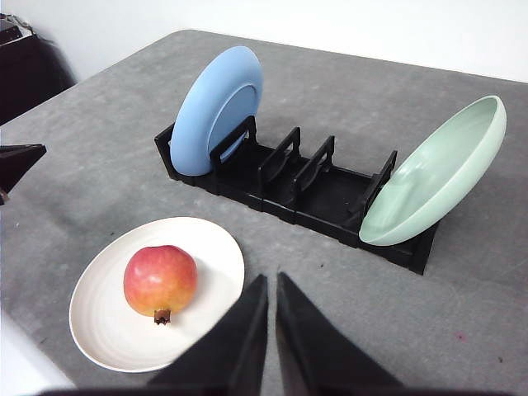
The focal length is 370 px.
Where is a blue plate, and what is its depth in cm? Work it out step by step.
Location: (224, 95)
Opposite edges: (172, 164), (256, 58)
Size in the image = sqrt((256 - 172)^2 + (164 - 58)^2) = 135 px
Real size ≈ 18.3 cm
Depth = focal length * real size / size in the image = 370 * 18.3 / 135 = 50.2 cm
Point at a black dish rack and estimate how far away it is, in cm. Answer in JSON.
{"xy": [318, 195], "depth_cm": 52.7}
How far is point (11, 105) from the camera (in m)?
1.49
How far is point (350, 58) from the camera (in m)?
0.82
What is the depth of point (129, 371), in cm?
36.0
